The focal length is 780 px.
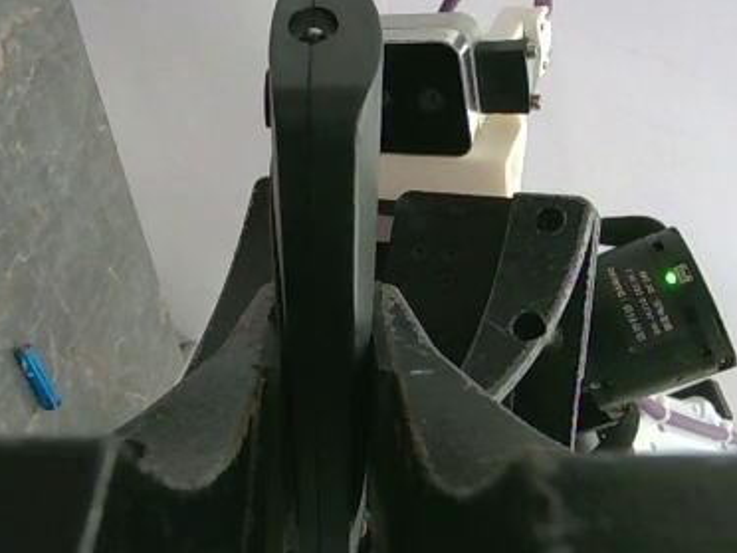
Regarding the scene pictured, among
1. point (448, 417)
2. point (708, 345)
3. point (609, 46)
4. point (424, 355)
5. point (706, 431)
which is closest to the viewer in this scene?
point (448, 417)

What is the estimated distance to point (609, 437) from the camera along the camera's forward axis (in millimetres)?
335

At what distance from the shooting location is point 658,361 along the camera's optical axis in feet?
0.913

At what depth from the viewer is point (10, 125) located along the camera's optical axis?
19.47 inches

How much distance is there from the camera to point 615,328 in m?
0.280

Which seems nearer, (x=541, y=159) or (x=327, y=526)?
(x=327, y=526)

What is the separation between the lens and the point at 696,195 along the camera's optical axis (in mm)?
786

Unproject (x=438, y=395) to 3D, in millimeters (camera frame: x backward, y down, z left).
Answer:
(-93, 14, -8)

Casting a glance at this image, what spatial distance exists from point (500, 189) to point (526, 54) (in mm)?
42

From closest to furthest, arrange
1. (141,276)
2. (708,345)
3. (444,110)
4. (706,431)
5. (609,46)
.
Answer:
(444,110), (708,345), (706,431), (141,276), (609,46)

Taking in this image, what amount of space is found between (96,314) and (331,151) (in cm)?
52.7

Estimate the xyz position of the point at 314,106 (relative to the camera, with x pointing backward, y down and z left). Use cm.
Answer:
(-7.9, -1.8, 0.6)

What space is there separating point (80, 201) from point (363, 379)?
0.528 meters

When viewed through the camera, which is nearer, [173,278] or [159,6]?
[159,6]

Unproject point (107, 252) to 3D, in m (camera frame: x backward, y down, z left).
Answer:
(-0.618, -0.020, 0.210)

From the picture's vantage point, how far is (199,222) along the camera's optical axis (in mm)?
761

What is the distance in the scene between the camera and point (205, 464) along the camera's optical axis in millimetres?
71

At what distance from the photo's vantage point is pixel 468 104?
9.43 inches

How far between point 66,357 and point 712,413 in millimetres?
419

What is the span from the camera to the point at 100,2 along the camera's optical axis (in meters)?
0.694

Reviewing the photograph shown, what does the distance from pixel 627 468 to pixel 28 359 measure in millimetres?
460

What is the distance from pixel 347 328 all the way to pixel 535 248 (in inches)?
4.76

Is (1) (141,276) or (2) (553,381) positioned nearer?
(2) (553,381)
